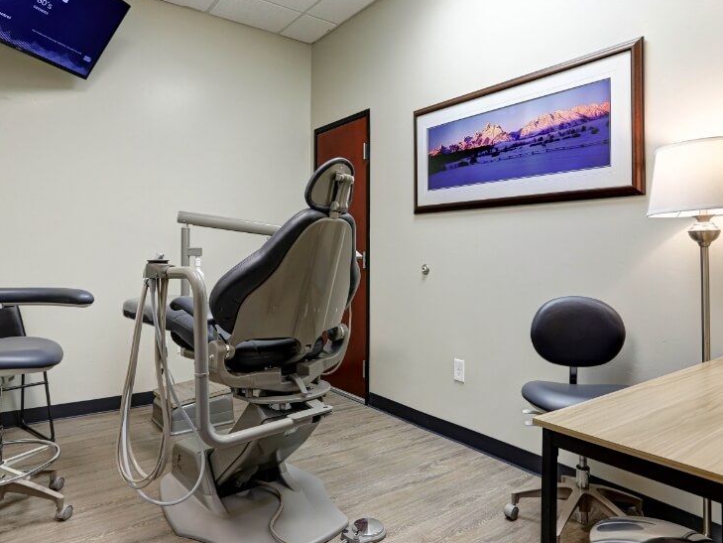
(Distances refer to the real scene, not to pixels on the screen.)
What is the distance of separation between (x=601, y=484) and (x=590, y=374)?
0.46m

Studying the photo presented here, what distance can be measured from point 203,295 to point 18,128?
7.73 ft

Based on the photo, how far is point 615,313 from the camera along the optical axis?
1.95m

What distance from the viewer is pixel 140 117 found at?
323 centimetres

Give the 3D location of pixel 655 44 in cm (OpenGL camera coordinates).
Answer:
(116, 90, -189)

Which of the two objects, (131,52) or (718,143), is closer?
(718,143)

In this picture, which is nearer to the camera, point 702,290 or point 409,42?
point 702,290

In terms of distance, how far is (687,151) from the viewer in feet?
5.05

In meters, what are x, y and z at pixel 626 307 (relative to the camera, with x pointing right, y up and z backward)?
(1.10, -0.15, -1.99)

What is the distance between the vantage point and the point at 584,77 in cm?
209

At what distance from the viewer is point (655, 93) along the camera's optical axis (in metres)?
1.89

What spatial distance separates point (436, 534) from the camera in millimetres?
1768

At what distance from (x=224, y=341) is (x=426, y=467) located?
131cm

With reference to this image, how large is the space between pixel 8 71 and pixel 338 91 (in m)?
2.09

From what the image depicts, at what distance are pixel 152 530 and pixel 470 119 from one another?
2389 millimetres

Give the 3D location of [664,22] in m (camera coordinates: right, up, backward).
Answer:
(1.18, 0.97, -1.86)

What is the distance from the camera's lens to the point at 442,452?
99.8 inches

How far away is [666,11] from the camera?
72.9 inches

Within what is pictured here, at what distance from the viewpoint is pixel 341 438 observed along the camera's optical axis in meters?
2.72

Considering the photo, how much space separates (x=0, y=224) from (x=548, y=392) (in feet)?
10.1

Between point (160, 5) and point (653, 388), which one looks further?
point (160, 5)

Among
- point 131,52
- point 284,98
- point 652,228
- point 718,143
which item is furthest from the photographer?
point 284,98

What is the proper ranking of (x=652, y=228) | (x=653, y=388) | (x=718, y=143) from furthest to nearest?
(x=652, y=228)
(x=718, y=143)
(x=653, y=388)
